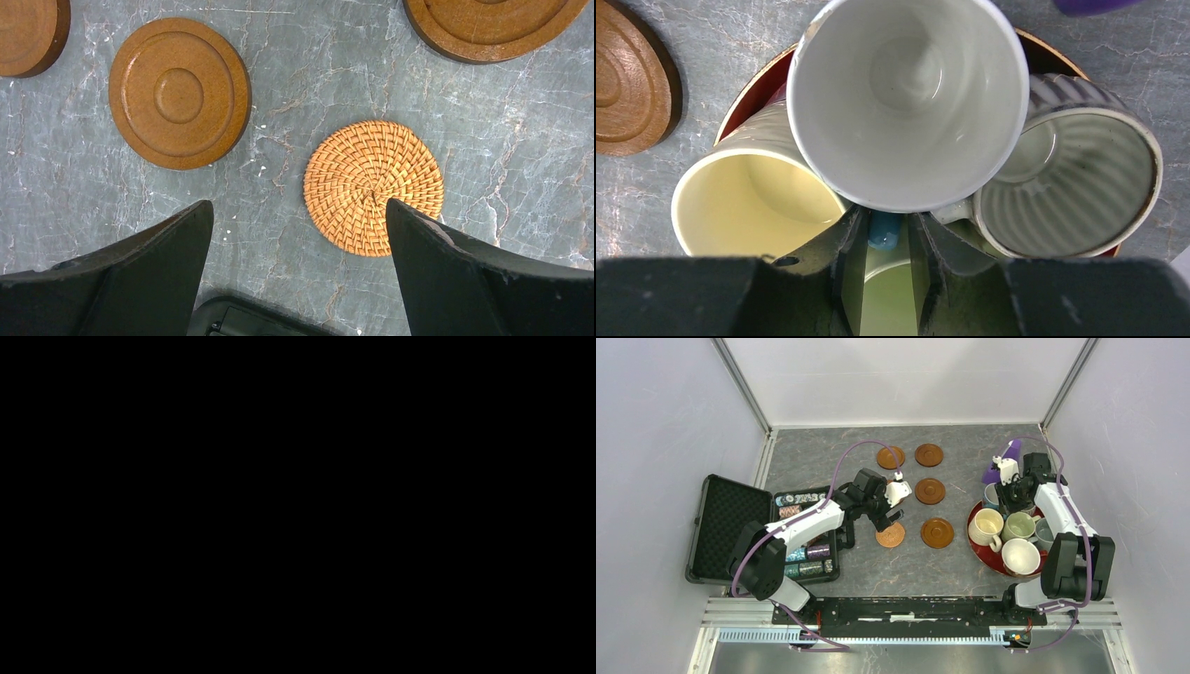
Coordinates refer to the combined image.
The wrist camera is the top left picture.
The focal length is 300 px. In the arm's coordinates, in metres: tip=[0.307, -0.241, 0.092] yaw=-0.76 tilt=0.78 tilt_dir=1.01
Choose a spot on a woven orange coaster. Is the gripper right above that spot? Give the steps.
Woven orange coaster: pixel (373, 187)
Spot straight below the gripper: (318, 181)
Error right in the image ≈ 0.039 m
Error up in the image ≈ -0.003 m
Image right, in the arm's axes = (cos(yaw), sin(yaw)) = (cos(-0.76), sin(-0.76)) = (0.725, -0.689)
Image up, in the arm's axes = (-sin(yaw), cos(yaw)) = (0.689, 0.725)
Move = error right × image right + error up × image up = 0.039 × (0.725, -0.689) + (-0.003) × (0.689, 0.725) = (0.026, -0.029) m
Goal = tip + move = (0.307, -0.241) + (0.026, -0.029) = (0.333, -0.270) m
Distance to move = √(0.026² + (-0.029)²) = 0.039 m
Lined up (within 0.02 m)? 0.039 ≥ 0.02, so no
